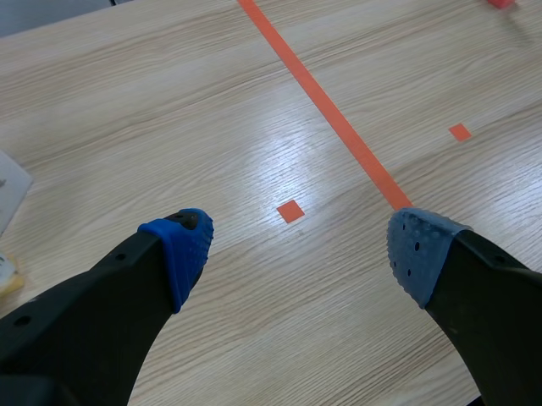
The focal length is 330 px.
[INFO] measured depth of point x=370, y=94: 0.394 metres
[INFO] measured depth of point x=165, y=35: 0.434 metres
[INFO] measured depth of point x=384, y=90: 0.398 metres
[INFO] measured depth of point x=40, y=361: 0.061 metres
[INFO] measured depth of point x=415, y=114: 0.382 metres
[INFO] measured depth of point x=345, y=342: 0.274 metres
